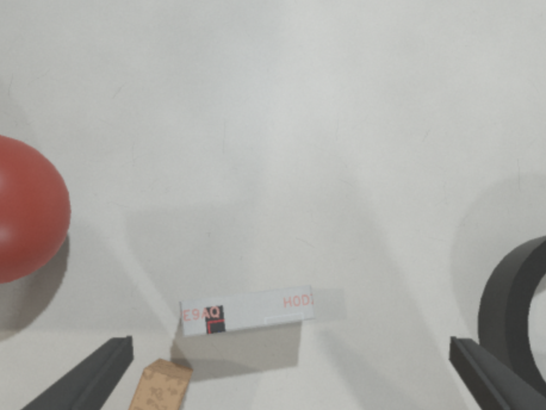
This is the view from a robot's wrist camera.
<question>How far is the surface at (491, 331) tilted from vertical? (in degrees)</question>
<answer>0</answer>
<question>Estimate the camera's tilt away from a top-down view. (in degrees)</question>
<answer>14</answer>
